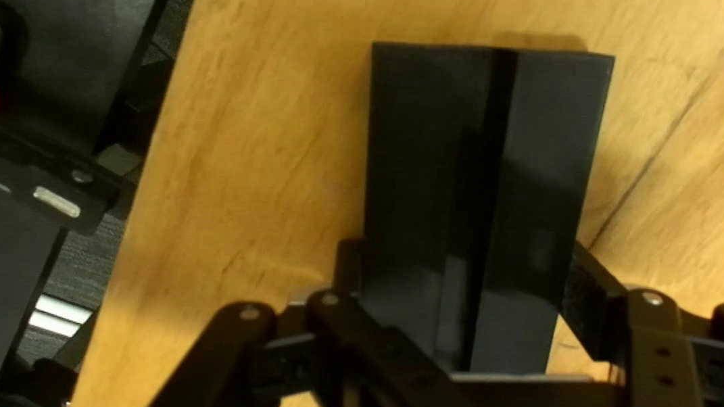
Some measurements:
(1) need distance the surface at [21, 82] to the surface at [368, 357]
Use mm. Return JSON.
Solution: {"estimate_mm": 213}
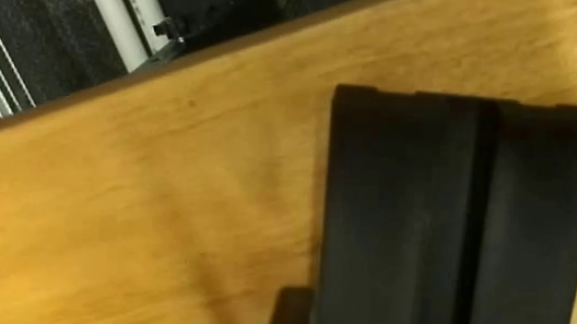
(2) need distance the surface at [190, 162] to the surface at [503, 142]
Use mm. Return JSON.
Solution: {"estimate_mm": 79}
